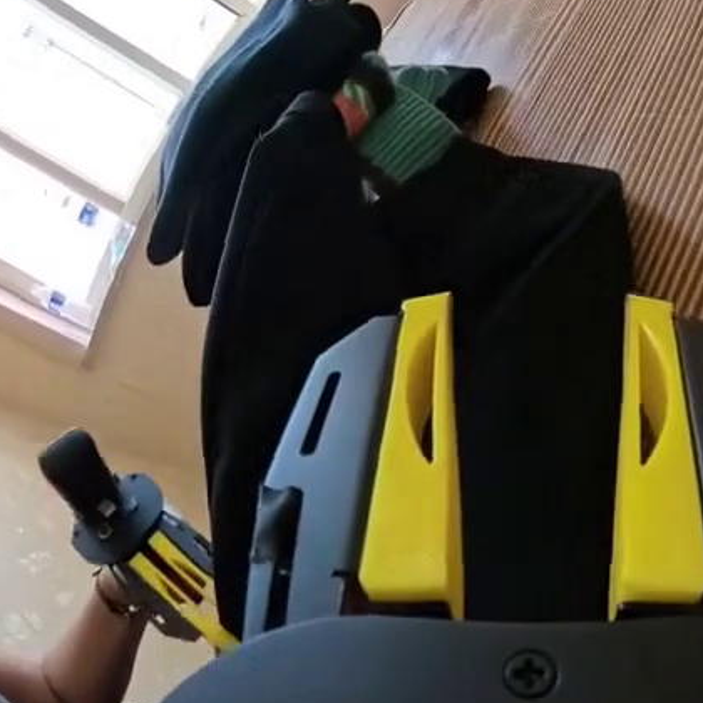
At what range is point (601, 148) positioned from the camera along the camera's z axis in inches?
11.87

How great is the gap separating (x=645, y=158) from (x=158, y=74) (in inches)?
68.29

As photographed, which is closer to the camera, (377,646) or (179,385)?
(377,646)

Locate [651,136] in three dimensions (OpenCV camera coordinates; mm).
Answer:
(206, -157, 262)

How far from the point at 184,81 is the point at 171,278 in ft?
2.240

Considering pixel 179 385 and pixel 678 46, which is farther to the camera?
pixel 179 385

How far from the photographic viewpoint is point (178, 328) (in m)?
1.680

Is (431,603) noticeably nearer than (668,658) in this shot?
No

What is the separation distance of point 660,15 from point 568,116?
0.456 ft

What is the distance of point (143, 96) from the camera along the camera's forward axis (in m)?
1.501

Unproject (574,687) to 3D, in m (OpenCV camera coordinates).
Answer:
(0.021, 0.039, 0.041)

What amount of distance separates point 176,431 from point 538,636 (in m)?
1.879

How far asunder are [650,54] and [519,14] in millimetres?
313

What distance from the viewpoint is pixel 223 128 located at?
0.454m

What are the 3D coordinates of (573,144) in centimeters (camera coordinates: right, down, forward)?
(17.4, -17.3, 33.0)

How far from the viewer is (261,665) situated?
5.4cm

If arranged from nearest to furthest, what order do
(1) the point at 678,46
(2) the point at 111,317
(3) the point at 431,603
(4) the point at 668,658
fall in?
(4) the point at 668,658 → (3) the point at 431,603 → (1) the point at 678,46 → (2) the point at 111,317

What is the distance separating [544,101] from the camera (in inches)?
15.29

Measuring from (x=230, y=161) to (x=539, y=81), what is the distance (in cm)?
33.1

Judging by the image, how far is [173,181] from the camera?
47.3 cm

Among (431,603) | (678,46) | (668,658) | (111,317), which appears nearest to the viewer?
(668,658)

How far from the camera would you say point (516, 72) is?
45.6cm

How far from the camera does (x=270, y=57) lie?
0.440 meters
